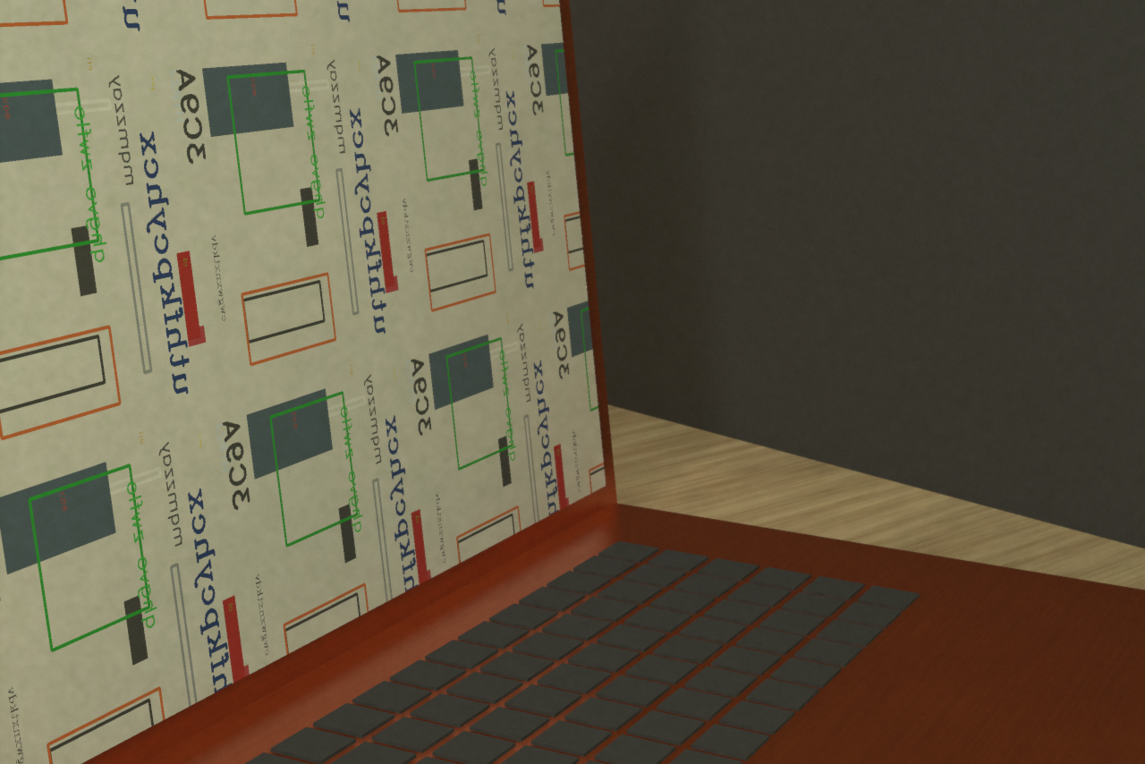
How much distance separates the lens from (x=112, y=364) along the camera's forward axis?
473mm

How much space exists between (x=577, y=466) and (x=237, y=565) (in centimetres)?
20.0

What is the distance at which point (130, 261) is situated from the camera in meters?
0.480

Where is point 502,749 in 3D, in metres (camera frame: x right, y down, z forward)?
(-0.018, 0.097, 0.493)

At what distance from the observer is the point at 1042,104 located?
720 millimetres

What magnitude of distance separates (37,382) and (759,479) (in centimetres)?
40.9

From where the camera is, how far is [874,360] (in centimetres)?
79.8

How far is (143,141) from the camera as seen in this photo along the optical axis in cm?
48.4

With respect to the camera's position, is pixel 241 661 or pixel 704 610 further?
pixel 704 610

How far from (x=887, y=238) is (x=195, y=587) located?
1.259 feet

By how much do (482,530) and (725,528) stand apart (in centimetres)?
10.4

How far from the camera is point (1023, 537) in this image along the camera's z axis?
72.6 centimetres

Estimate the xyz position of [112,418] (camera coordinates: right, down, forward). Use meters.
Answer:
(-0.116, 0.009, 0.473)

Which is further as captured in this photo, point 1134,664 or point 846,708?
point 1134,664

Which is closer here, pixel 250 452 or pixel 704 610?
pixel 250 452

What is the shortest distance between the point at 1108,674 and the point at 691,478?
271mm

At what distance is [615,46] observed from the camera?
887 millimetres

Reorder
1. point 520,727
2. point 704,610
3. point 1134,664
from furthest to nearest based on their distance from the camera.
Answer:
point 704,610 > point 1134,664 > point 520,727

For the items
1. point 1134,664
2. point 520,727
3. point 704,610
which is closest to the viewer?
point 520,727

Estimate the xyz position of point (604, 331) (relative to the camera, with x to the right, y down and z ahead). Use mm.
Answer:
(16, -25, 921)

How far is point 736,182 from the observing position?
2.764 feet

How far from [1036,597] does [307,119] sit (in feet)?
0.932

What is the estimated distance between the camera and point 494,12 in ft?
2.105
